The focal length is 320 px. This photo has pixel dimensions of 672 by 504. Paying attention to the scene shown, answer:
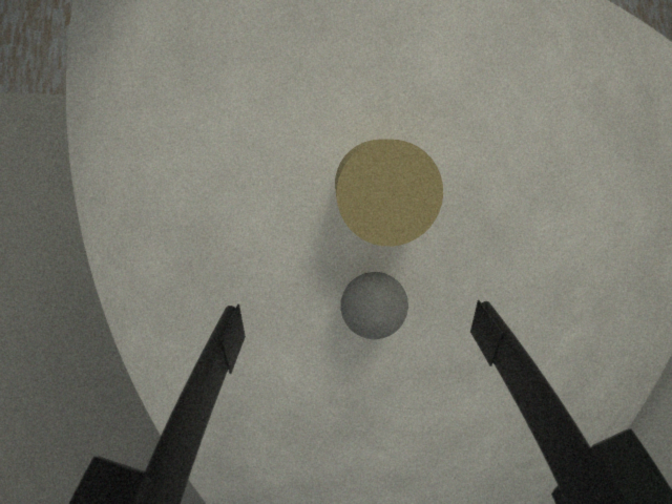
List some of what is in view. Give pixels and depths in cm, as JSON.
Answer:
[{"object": "ball", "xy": [374, 306], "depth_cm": 16.3}, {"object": "cylinder", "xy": [389, 191], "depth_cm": 14.6}]

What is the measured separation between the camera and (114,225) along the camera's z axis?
7.11 inches

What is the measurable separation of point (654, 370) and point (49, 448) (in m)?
0.96

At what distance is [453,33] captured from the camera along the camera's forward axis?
0.15 m

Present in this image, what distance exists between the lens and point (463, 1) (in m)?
0.14

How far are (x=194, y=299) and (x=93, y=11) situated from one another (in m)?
0.23

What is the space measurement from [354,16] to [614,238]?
0.860 ft

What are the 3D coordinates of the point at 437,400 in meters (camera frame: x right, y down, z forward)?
(0.087, 0.127, 0.241)

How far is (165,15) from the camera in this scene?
13.5cm

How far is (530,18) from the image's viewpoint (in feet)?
0.46

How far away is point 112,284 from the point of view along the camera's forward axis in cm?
19.6

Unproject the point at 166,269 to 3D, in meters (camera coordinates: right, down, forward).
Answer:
(-0.115, 0.012, 0.193)

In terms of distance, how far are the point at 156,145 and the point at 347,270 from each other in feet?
0.47

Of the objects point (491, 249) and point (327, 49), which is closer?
point (327, 49)

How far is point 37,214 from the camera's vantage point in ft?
1.16

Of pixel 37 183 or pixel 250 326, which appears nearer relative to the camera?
pixel 250 326

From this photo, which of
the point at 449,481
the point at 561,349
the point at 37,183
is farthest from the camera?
the point at 37,183

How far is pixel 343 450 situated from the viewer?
0.859 ft
